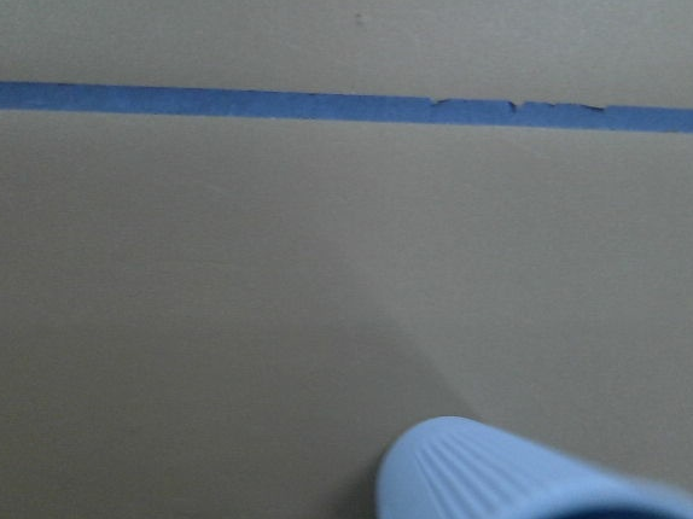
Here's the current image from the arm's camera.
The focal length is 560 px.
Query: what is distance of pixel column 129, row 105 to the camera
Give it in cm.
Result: Around 20.5 cm.
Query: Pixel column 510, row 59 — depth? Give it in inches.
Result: Close to 8.5 in.
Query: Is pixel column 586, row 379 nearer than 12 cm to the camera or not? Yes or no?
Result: no
